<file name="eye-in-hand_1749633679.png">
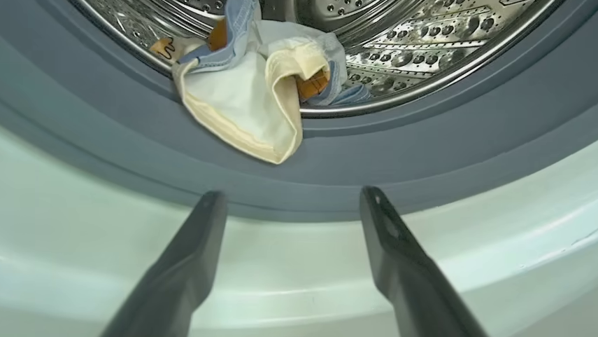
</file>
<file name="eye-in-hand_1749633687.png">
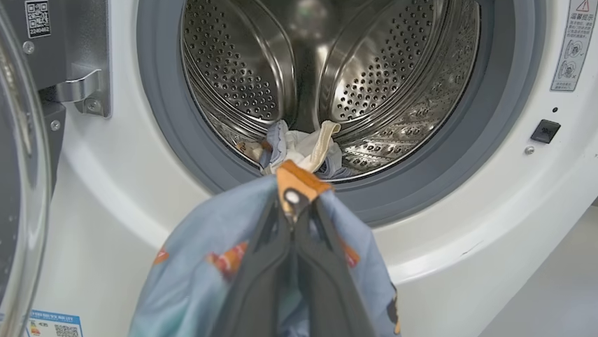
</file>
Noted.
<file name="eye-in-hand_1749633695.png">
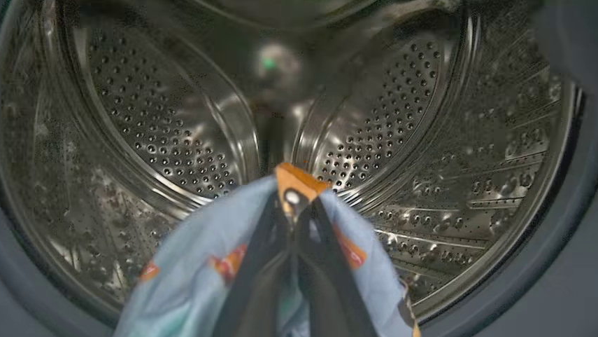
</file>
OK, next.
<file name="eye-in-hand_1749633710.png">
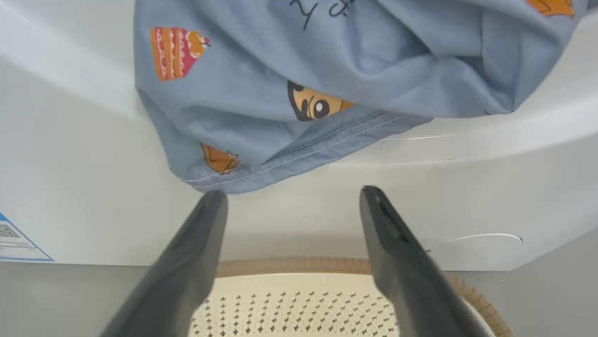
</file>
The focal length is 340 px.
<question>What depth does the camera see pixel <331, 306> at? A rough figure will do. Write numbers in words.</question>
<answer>three hundred fourteen millimetres</answer>
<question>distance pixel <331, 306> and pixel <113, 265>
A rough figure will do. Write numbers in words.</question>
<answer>two hundred twenty-four millimetres</answer>
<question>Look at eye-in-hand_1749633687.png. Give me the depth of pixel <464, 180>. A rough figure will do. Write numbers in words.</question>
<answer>three hundred forty millimetres</answer>
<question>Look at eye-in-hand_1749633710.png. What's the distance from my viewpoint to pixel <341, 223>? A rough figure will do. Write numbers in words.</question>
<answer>two hundred seventy-seven millimetres</answer>
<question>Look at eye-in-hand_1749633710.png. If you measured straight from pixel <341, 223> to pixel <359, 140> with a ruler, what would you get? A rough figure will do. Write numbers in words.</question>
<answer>one hundred eight millimetres</answer>
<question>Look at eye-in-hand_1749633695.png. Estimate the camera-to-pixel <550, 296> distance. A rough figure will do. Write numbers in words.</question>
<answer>two hundred six millimetres</answer>
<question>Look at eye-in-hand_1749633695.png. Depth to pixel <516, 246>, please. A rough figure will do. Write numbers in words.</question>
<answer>two hundred forty-one millimetres</answer>
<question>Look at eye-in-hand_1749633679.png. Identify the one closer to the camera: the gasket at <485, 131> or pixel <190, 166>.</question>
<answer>pixel <190, 166></answer>
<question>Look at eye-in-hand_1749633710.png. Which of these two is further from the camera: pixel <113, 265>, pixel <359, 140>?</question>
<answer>pixel <113, 265></answer>
